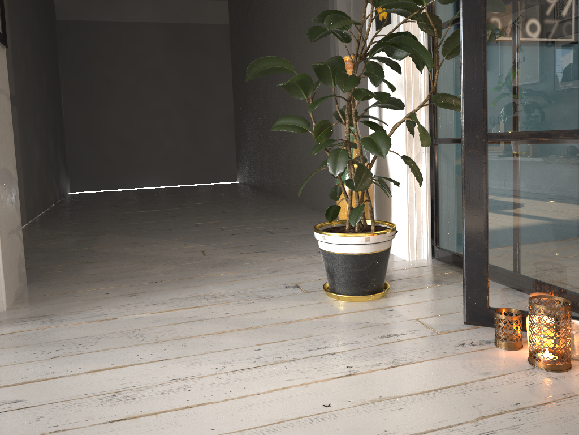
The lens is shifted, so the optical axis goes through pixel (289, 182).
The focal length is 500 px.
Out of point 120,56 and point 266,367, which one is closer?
point 266,367

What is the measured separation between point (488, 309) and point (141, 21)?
24.7ft

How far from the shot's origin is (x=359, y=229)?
2134mm

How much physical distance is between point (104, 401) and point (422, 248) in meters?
1.86

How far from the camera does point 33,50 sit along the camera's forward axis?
5.55 m

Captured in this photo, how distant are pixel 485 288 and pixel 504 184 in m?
0.36

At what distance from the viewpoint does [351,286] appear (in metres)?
2.08

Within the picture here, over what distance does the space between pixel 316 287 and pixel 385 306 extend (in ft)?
1.29

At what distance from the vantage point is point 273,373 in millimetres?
1467

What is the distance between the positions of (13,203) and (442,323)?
6.56ft

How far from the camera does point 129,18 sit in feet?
25.7

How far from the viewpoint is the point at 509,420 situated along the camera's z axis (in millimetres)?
1180

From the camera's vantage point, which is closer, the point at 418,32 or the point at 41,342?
the point at 41,342

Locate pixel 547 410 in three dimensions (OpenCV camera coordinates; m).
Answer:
(0.63, 0.55, 1.22)

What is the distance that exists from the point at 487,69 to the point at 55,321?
186cm

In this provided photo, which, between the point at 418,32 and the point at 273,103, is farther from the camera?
the point at 273,103

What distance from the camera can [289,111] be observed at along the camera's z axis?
17.8 ft

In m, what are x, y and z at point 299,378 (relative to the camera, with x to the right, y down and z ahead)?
(0.03, 0.56, 1.43)

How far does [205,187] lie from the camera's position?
774cm

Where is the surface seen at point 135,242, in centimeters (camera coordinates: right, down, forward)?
(-109, 42, 356)

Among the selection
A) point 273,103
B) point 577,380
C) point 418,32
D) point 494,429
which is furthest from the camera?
point 273,103

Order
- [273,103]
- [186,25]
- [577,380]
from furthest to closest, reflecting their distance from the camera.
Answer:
[186,25]
[273,103]
[577,380]

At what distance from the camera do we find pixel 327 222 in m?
2.30
